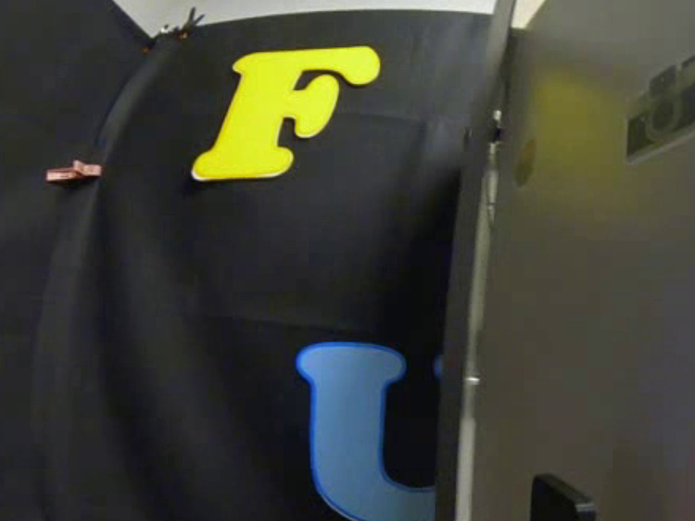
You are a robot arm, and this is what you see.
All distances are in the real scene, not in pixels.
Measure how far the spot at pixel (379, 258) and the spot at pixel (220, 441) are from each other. Approx. 28.6 cm
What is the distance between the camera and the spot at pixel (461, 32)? Approx. 59.0 cm
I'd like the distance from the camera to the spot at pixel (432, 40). Approx. 59.5 cm
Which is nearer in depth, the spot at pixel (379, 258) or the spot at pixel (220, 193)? The spot at pixel (379, 258)
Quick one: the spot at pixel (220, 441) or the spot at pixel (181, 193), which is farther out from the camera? The spot at pixel (181, 193)
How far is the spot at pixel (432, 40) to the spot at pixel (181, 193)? Approx. 37.1 cm
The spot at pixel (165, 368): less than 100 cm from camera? Yep
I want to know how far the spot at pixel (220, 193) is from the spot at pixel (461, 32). Approx. 36.4 cm
